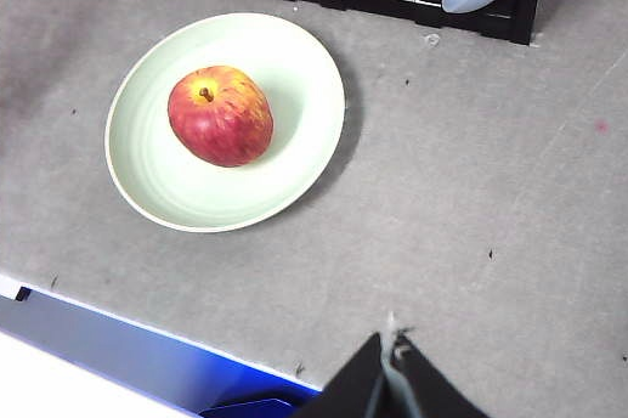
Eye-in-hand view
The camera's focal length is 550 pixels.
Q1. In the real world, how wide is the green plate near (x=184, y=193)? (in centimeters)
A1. 20.1 cm

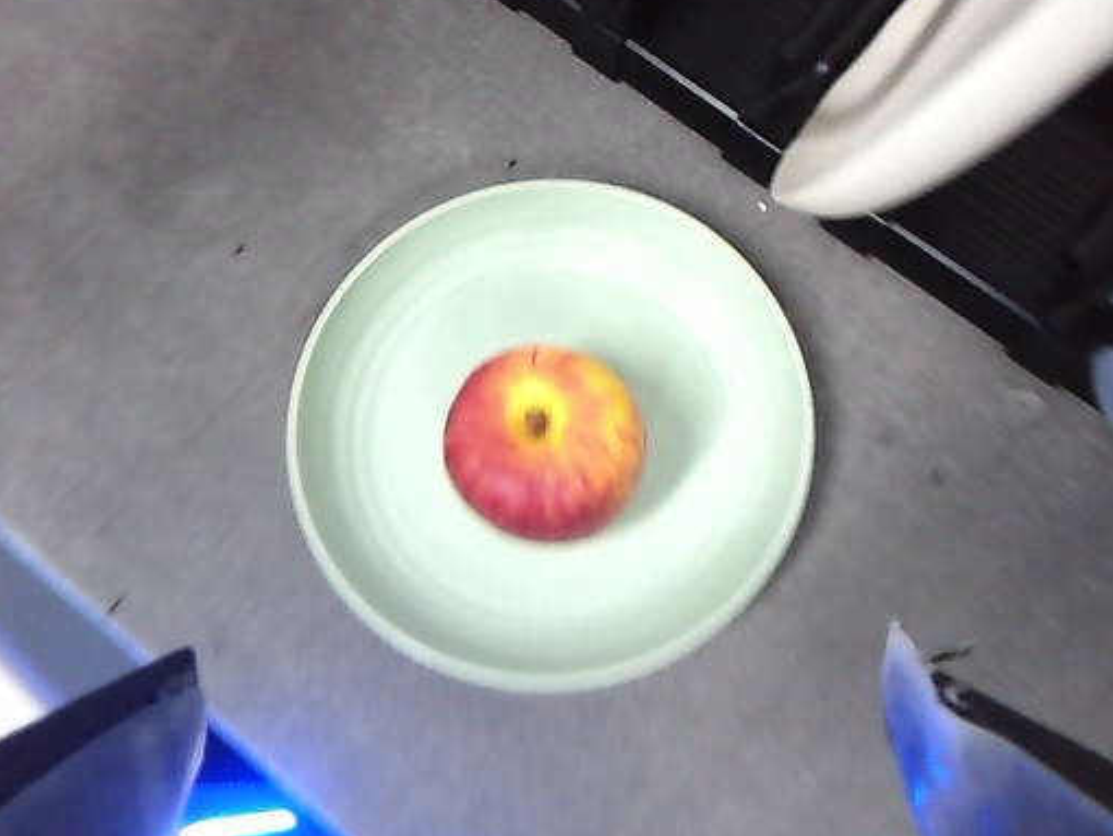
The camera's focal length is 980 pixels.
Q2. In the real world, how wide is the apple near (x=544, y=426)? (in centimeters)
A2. 6.7 cm

